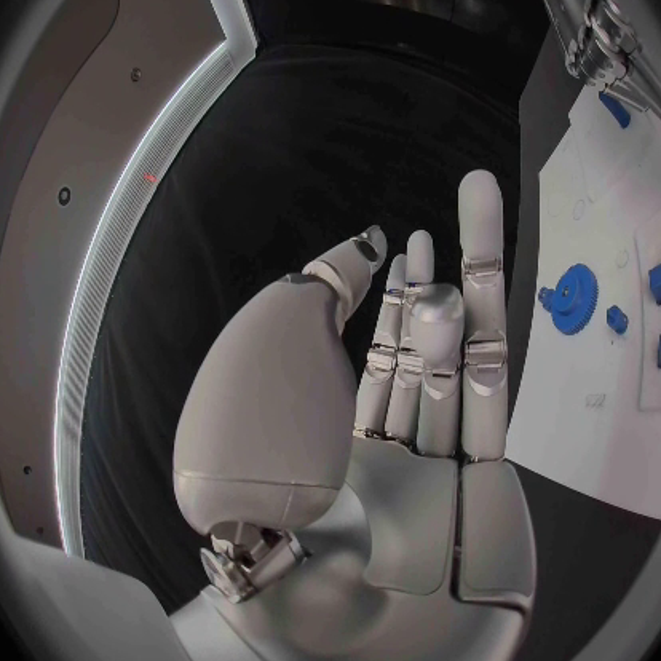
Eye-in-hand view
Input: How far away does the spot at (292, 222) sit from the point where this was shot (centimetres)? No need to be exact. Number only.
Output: 67
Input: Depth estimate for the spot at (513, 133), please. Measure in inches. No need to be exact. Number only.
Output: 21
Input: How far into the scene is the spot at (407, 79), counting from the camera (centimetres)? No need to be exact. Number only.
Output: 66
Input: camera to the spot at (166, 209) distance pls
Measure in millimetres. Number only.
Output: 889
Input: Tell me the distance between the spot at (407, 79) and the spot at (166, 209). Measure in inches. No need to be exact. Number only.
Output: 51
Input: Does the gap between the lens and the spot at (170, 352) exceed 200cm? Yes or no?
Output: no
